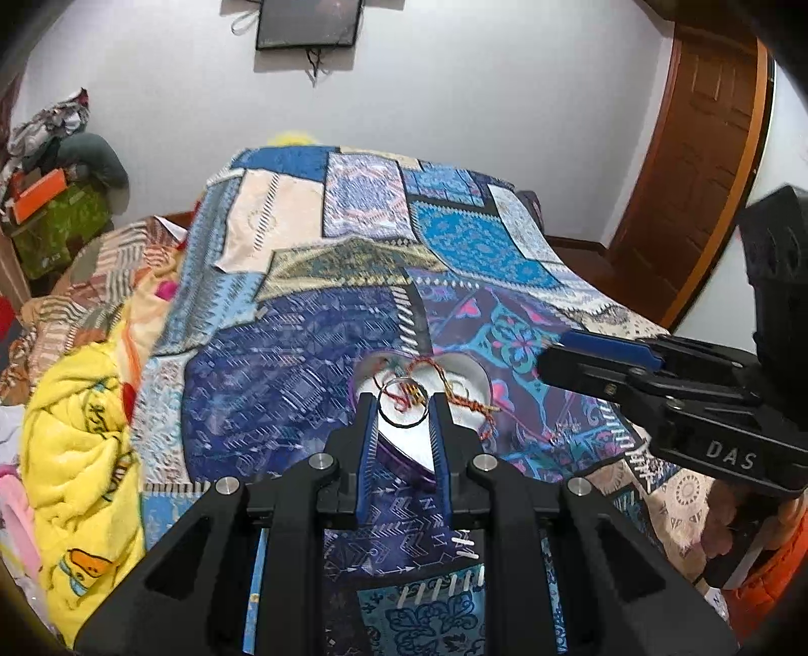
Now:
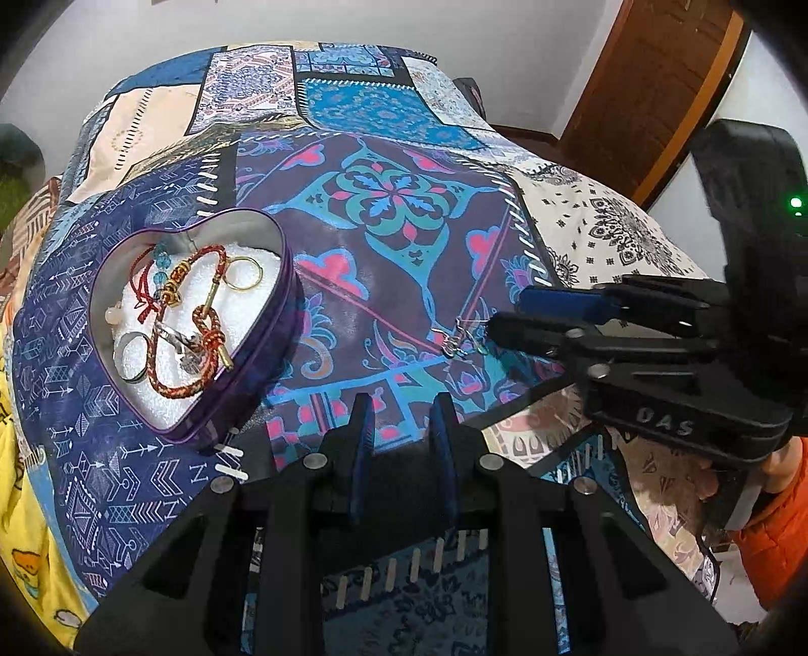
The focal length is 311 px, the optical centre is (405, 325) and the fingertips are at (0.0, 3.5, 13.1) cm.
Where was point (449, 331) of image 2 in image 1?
[552, 431]
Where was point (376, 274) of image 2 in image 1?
[518, 396]
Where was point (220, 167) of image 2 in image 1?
[412, 305]
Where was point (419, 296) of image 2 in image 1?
[538, 410]
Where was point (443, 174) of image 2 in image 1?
[546, 326]
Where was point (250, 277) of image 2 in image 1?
[461, 394]
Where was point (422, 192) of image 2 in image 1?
[539, 343]
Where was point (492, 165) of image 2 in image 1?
[572, 313]
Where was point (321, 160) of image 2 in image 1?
[479, 313]
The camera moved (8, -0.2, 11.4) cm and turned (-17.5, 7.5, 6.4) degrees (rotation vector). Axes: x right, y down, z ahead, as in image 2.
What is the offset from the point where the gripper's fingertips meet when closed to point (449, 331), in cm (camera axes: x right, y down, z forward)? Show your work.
Same point in image 1: (552, 431)
Lens distortion: too large to triangulate
Depth by eye: about 16.1 cm
Right of the camera = (x - centre x) * depth / focal length = (449 - 405) * 16.1 / 311 = 2.3 cm
Down from the camera = (y - centre y) * depth / focal length = (331 - 325) * 16.1 / 311 = 0.3 cm
Offset = (right, down, depth) - fingertips = (2.3, 0.3, 16.1) - (0.0, 3.5, 13.1) = (2.3, -3.2, 3.0) cm
Between the fingers? no
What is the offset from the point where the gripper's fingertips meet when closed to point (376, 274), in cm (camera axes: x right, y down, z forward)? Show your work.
Same point in image 1: (518, 396)
Lens distortion: too large to triangulate
Depth by eye: about 15.6 cm
Right of the camera = (x - centre x) * depth / focal length = (376 - 405) * 15.6 / 311 = -1.5 cm
Down from the camera = (y - centre y) * depth / focal length = (274 - 325) * 15.6 / 311 = -2.6 cm
Offset = (right, down, depth) - fingertips = (-1.5, -2.6, 15.6) - (0.0, 3.5, 13.1) = (-1.5, -6.1, 2.5) cm
Between the fingers? no
